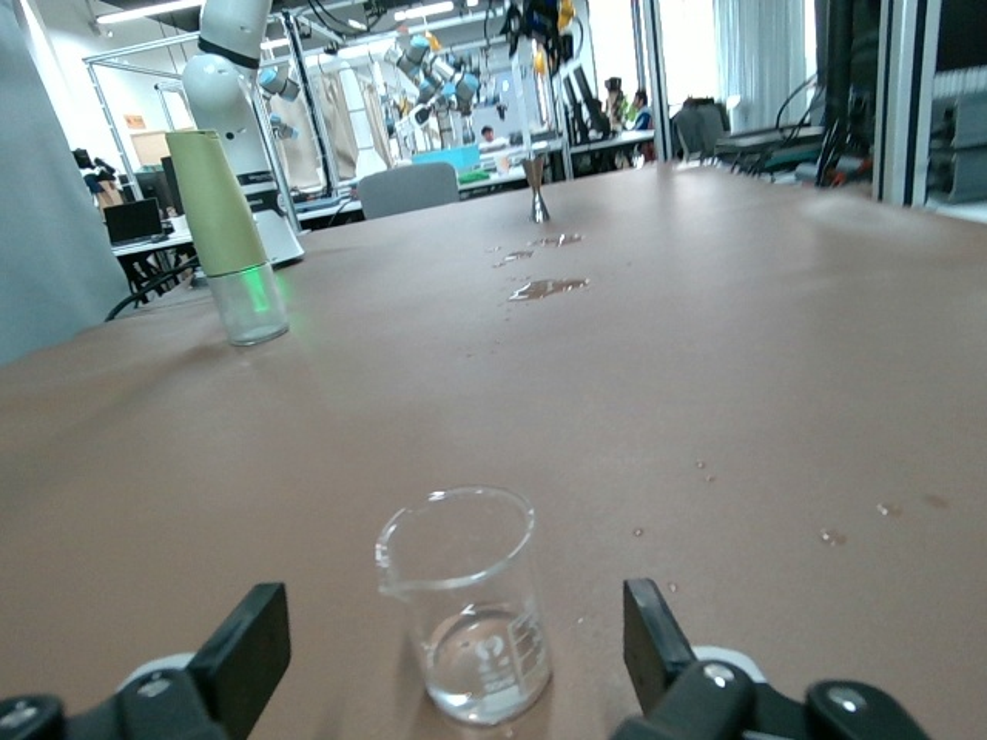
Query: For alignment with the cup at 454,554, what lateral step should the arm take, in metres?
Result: Left 0.004 metres.
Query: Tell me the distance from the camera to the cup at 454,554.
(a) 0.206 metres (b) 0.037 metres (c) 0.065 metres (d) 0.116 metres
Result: a
